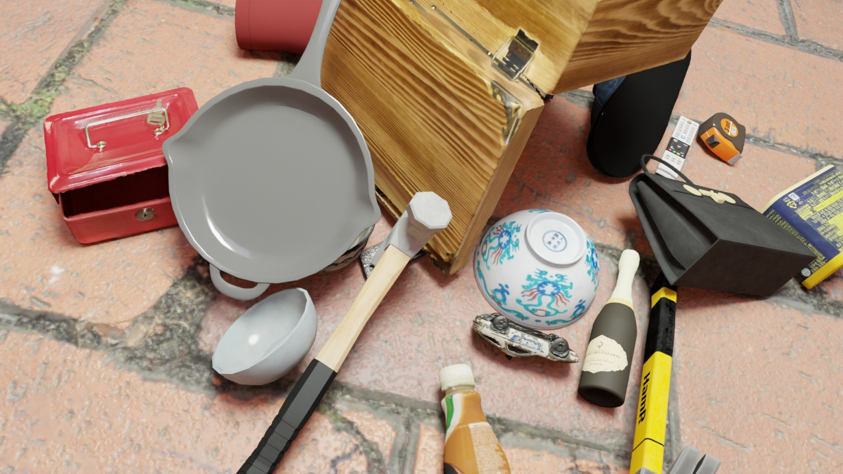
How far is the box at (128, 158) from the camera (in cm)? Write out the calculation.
Endpoints: (120, 101), (120, 238)
True size ≈ 14.5 cm
Size in the image = 238 - 101 = 137 px
Focal length ≈ 600 px
Distance from the camera = focal length · true size / size in the image = 600 · 14.5 / 137 = 63.5 cm
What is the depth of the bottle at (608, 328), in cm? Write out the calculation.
Endpoints: (629, 249), (599, 406)
True size ≈ 17.1 cm
Size in the image = √((629 - 599)² + (406 - 249)²) = 160 px
Distance from the camera = focal length · true size / size in the image = 600 · 17.1 / 160 = 64.1 cm
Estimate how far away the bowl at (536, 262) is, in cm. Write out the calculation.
Endpoints: (473, 269), (599, 269)
True size ≈ 13.8 cm
Size in the image = 599 - 473 = 126 px
Distance from the camera = focal length · true size / size in the image = 600 · 13.8 / 126 = 65.7 cm
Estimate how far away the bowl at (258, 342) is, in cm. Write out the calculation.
Endpoints: (223, 377), (308, 292)
True size ≈ 11.2 cm
Size in the image = √((308 - 223)² + (377 - 292)²) = 120 px
Distance from the camera = focal length · true size / size in the image = 600 · 11.2 / 120 = 56.0 cm
